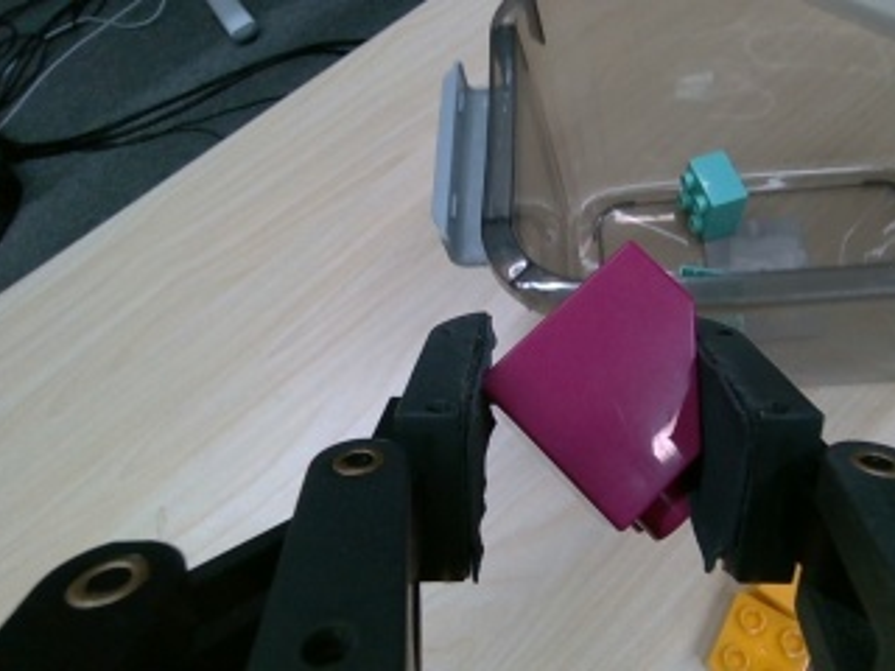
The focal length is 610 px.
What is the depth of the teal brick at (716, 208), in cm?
33.1
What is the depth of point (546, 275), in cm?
18.7
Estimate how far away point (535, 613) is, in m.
0.27
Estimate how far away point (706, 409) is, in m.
0.09
